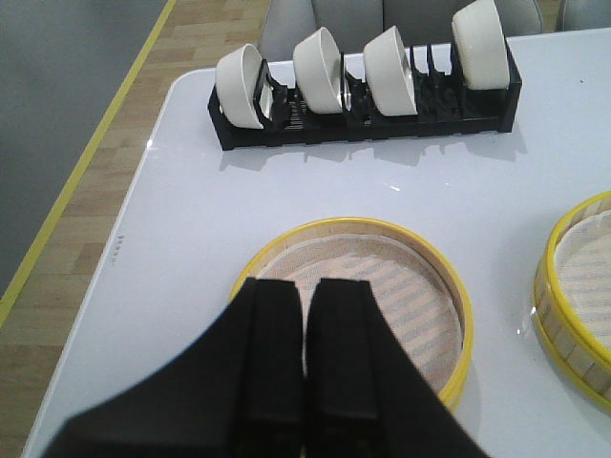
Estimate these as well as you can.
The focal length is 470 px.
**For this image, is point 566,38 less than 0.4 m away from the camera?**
no

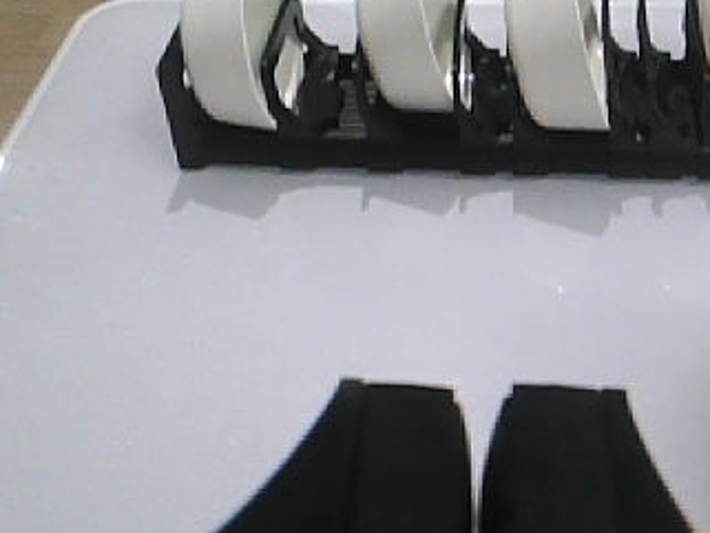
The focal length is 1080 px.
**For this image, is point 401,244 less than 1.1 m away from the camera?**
yes

